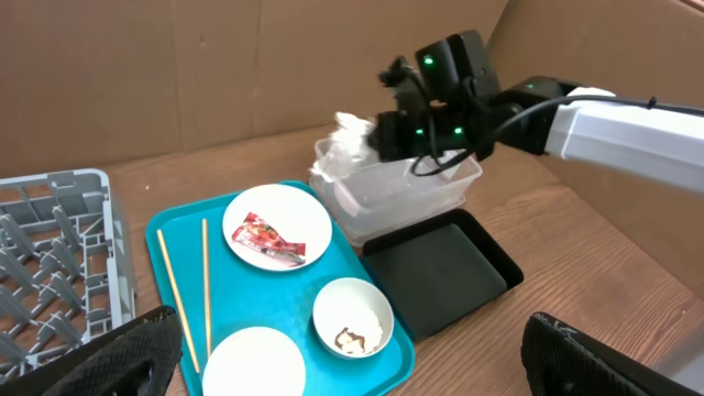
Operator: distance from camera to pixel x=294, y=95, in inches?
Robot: Around 30.1in.
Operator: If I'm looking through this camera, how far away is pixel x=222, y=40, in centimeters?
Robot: 59.7cm.
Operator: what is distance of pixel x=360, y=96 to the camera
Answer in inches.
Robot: Around 34.4in.
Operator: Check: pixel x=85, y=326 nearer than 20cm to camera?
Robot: no
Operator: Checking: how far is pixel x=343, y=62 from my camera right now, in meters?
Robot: It's roughly 0.768m from the lens.
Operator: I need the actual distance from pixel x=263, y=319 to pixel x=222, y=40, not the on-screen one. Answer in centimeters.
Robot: Straight line: 45.9cm.
